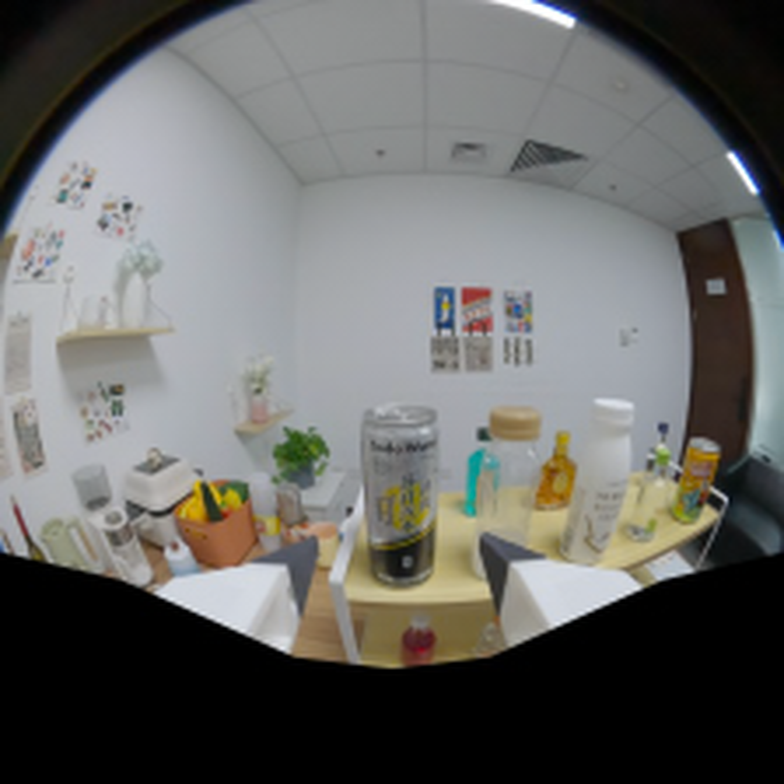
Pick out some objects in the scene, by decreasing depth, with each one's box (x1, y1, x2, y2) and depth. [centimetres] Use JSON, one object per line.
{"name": "green potted plant", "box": [273, 427, 329, 490], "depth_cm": 139.4}
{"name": "white bottle", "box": [248, 472, 280, 553], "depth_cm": 66.6}
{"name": "orange basket", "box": [175, 497, 259, 567], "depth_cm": 56.2}
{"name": "white rice cooker", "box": [122, 448, 200, 546], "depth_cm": 55.2}
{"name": "white bottle", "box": [164, 539, 200, 578], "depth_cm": 47.0}
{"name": "teal bottle", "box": [462, 427, 500, 518], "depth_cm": 31.6}
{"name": "clear glass bottle", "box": [536, 430, 578, 511], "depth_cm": 30.7}
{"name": "red bottle", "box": [402, 612, 438, 665], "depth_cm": 24.2}
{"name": "glass jar with lid", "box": [472, 406, 542, 578], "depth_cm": 20.1}
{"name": "white bottle", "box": [560, 399, 634, 567], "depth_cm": 19.4}
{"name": "silver soda can", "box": [360, 402, 438, 588], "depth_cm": 18.9}

